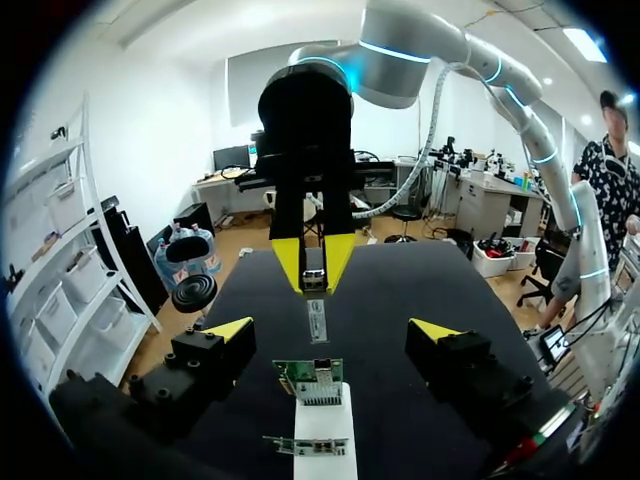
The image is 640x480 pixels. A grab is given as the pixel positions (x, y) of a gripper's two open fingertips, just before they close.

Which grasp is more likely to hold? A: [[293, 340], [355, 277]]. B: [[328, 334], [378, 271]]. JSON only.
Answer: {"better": "A", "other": "slips"}

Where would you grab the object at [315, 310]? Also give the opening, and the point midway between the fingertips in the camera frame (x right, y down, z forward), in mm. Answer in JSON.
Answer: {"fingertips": [[281, 300], [357, 312]], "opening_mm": 59, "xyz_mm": [-9, 46, 151]}

